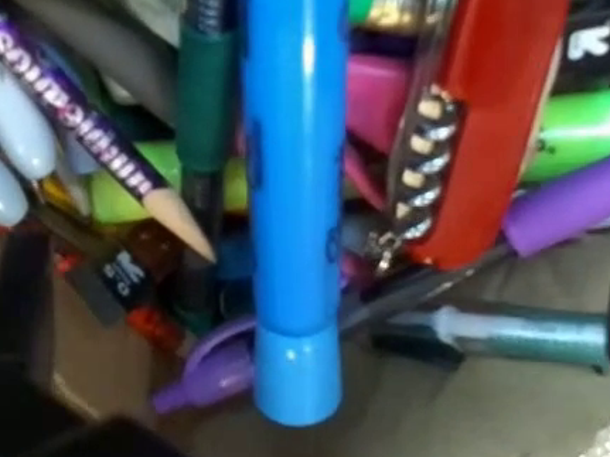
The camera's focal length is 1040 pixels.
Say which is nearer to the lens: point (573, 123) or the red pocket knife @ (496, 64). Reply in plain English.
Answer: Between the red pocket knife @ (496, 64) and point (573, 123), the nearer to the camera turns out to be the red pocket knife @ (496, 64).
Say which is nearer to the lens: point (354, 77) or the bright blue marker @ (296, 105). Reply in plain English.
Answer: Between the bright blue marker @ (296, 105) and point (354, 77), the nearer to the camera turns out to be the bright blue marker @ (296, 105).
Say which is nearer to the lens: point (440, 176) or point (196, 29). Reply in plain English.
Answer: Between point (196, 29) and point (440, 176), the nearer to the camera turns out to be point (196, 29).
Find the depth of point (554, 48). (in cm) Reply in plain English.
Answer: The camera depth at point (554, 48) is 18.3 centimeters.
distance camera point (187, 51)
(in cm) Reply in plain English.
Answer: From where the picture was taken, point (187, 51) is about 17.2 centimeters away.
